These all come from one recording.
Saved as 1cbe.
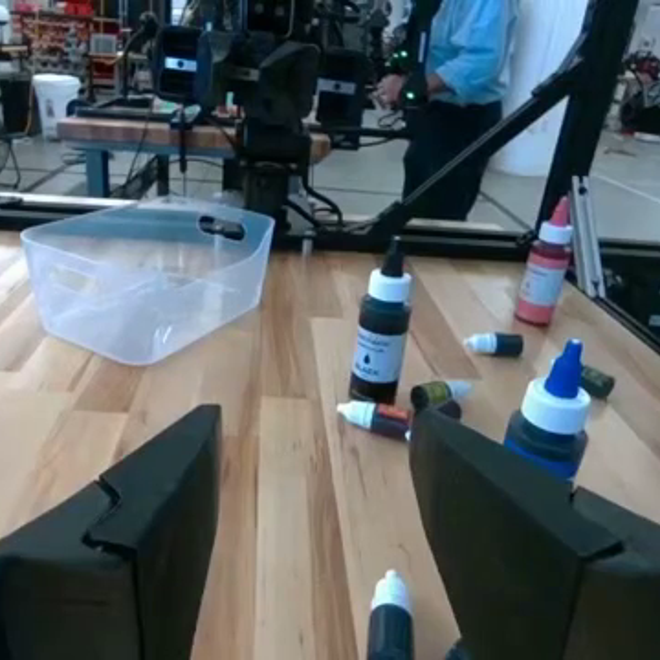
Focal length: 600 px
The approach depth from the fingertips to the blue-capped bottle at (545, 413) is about 135 mm.
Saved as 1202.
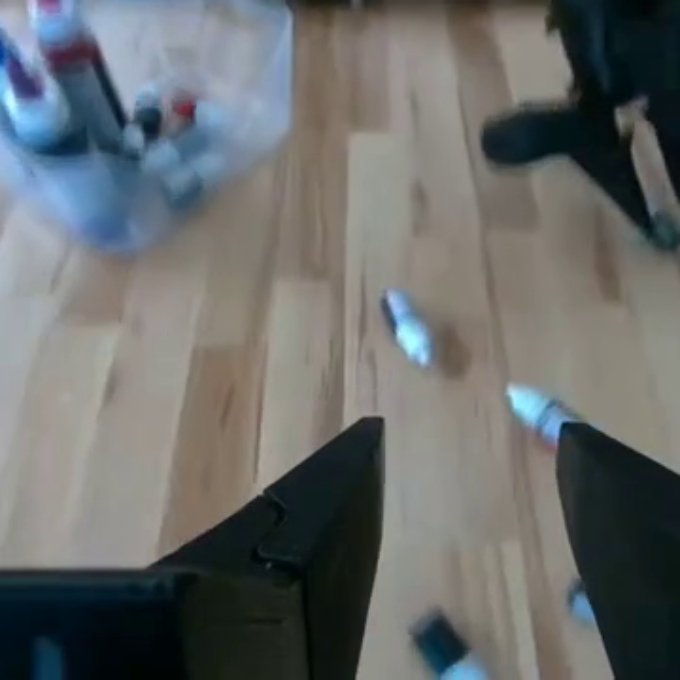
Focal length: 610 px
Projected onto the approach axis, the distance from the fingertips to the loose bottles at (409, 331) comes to 244 mm.
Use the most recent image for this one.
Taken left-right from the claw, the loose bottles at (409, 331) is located 22 mm to the left.
